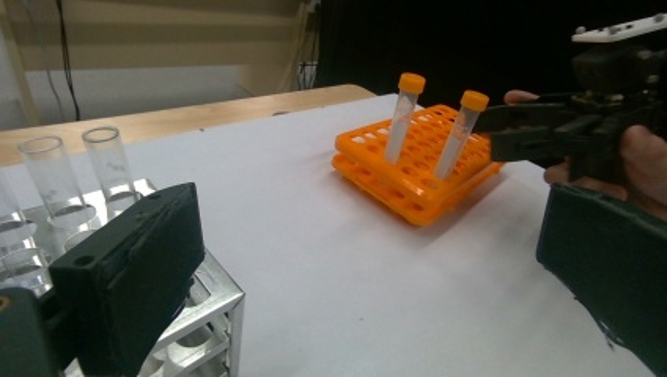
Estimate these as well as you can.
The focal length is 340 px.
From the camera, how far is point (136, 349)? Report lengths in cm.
I'd say 6.3 centimetres.
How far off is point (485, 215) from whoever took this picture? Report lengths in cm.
I'd say 38.0 centimetres.
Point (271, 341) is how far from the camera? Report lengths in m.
Estimated at 0.212 metres.
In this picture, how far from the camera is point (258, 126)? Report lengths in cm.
It's roughly 43.8 centimetres from the lens.
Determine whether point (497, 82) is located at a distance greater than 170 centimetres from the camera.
no
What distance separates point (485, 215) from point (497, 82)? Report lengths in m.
0.844 metres or so.
